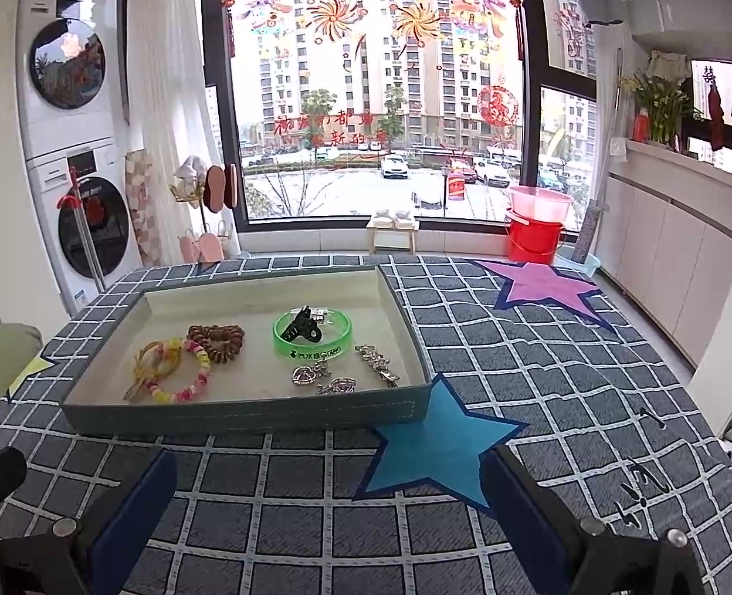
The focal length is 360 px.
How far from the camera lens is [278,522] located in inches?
6.80

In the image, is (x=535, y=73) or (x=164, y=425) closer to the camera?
(x=164, y=425)

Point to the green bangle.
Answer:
(314, 350)

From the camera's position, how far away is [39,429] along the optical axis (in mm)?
209

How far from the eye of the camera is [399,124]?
189.0cm

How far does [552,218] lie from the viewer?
1715 millimetres

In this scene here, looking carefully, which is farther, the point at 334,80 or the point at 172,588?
the point at 334,80

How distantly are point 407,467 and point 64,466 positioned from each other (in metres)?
0.263

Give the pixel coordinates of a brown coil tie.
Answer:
(217,341)

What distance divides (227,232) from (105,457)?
6.416 feet

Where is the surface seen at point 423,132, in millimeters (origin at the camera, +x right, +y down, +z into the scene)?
(342, -948, 1907)

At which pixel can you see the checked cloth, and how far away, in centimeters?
[337, 533], 16.8 centimeters

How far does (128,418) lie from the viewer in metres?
0.209

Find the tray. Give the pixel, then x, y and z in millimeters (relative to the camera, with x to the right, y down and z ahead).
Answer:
(243, 410), at (-80, 73, 219)

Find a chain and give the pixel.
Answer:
(376, 364)

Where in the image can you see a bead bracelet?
[187,377]

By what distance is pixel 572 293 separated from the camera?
17.49 inches

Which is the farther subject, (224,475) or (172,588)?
(224,475)

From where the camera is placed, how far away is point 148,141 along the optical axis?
1.640 m

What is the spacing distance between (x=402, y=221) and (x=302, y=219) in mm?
612

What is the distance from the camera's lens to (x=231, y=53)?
1.648 meters

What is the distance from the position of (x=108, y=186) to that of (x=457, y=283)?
5.764 feet

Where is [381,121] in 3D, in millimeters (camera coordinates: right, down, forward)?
(109, -1006, 1882)
